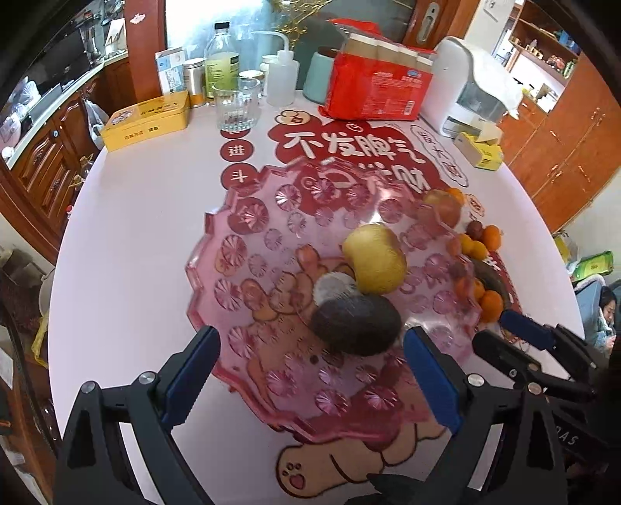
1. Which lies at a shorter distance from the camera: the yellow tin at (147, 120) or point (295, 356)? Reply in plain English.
That would be point (295, 356).
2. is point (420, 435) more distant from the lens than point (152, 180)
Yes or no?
no
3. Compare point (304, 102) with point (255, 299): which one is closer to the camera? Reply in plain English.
Should be point (255, 299).
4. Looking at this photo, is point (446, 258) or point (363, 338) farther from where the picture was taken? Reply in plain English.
Farther: point (446, 258)
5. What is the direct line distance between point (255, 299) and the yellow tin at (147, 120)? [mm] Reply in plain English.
Roughly 394 mm in a straight line.
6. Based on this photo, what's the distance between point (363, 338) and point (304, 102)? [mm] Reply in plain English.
Somewhere around 510 mm.
